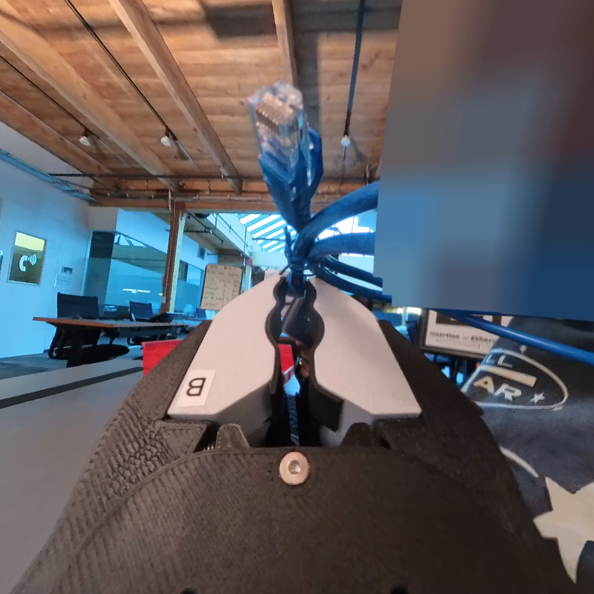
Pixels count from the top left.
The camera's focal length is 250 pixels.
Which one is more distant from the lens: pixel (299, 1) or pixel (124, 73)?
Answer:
pixel (124, 73)
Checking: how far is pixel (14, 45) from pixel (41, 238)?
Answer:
2.96 metres
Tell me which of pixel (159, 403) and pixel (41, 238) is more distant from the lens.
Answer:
pixel (41, 238)
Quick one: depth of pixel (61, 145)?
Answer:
3.86 metres
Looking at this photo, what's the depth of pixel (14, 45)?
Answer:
2.25 metres
